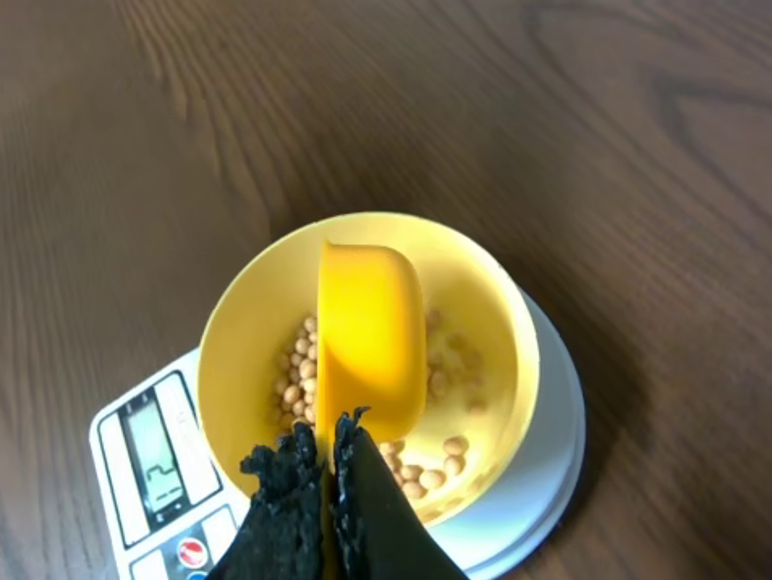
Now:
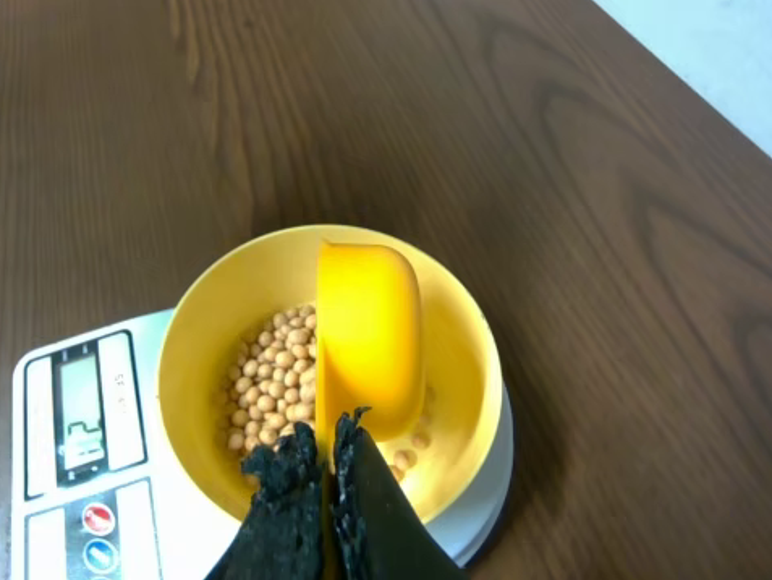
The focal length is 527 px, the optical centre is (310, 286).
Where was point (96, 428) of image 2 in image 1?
[171, 468]
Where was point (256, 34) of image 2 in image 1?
[232, 53]
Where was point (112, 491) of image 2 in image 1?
[198, 524]
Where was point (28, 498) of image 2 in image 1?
[127, 546]
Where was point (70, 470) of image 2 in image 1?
[157, 513]
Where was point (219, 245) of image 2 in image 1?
[245, 265]
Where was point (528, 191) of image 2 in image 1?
[539, 120]
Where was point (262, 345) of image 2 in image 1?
[301, 353]
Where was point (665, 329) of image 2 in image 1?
[726, 220]
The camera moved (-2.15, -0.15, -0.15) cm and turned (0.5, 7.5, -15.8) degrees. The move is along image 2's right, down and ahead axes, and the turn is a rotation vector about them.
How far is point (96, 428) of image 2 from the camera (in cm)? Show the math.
Same point in image 1: (171, 468)
Lens distortion: small
With the camera's turn undone = (171, 468) rotated by (-0.5, -7.5, 15.8) degrees = (46, 426)
Disparity in x = 46 - 96 = -50 px
Pixels from centre = 46 - 310 = -264 px
Depth = (focal length * move right - pixels from centre * move ahead) / disparity = (527 * (-2.15) - (-264) * (-0.15)) / (-50) = (-1133.05 - 39.6) / (-50) = -1172.65 / (-50) = 23.5 cm
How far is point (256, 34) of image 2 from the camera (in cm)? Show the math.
Same point in image 1: (232, 53)
Lens distortion: small
With the camera's turn undone = (232, 53) rotated by (-0.5, -7.5, 15.8) degrees = (229, 32)
Disparity in x = 229 - 256 = -27 px
Pixels from centre = 229 - 310 = -81 px
Depth = (focal length * move right - pixels from centre * move ahead) / disparity = (527 * (-2.15) - (-81) * (-0.15)) / (-27) = (-1133.05 - 12.15) / (-27) = -1145.2 / (-27) = 42.4 cm
